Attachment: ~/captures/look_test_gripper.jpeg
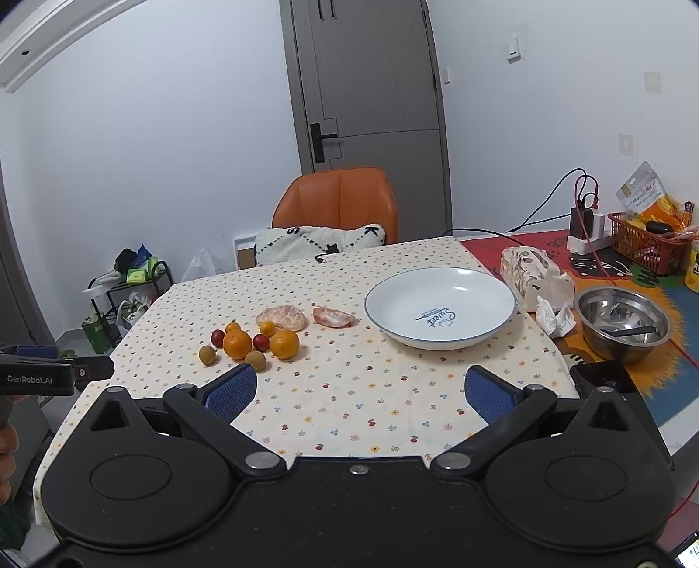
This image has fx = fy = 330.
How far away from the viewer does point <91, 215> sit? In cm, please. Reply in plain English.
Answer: The camera sees point <91, 215> at a depth of 166 centimeters.
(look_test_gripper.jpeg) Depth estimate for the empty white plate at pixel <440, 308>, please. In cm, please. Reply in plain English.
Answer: In camera coordinates, the empty white plate at pixel <440, 308> has a depth of 47 centimeters.
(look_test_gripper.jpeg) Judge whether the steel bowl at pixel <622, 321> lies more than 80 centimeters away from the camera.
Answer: Nope
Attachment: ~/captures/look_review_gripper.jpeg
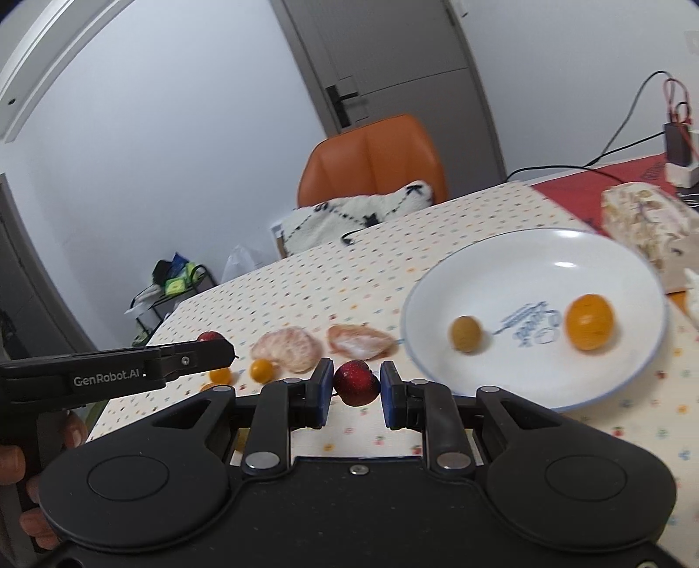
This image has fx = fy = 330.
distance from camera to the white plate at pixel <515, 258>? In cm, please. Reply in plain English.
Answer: The distance from the camera to the white plate at pixel <515, 258> is 28 centimeters.
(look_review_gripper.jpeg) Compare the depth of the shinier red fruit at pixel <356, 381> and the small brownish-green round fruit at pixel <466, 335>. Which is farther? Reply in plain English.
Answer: Out of the shinier red fruit at pixel <356, 381> and the small brownish-green round fruit at pixel <466, 335>, the one further from the camera is the small brownish-green round fruit.
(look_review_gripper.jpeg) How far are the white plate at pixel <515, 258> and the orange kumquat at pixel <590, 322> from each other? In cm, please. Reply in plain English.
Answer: The straight-line distance between the white plate at pixel <515, 258> and the orange kumquat at pixel <590, 322> is 12 centimeters.
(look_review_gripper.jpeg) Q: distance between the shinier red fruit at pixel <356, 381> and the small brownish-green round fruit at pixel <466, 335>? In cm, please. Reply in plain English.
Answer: distance from the shinier red fruit at pixel <356, 381> to the small brownish-green round fruit at pixel <466, 335> is roughly 13 centimeters
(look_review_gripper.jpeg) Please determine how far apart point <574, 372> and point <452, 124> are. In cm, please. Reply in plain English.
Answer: Between point <574, 372> and point <452, 124>, the distance is 167 centimeters.
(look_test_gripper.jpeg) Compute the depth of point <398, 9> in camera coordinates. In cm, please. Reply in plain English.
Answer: From the look of it, point <398, 9> is 142 centimeters from the camera.
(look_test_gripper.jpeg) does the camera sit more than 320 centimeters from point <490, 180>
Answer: Nope
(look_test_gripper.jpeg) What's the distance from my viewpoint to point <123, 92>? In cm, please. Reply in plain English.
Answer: Point <123, 92> appears at a camera distance of 139 centimeters.
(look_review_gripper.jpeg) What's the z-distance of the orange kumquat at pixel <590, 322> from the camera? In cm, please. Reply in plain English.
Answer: The camera is separated from the orange kumquat at pixel <590, 322> by 17 centimeters.
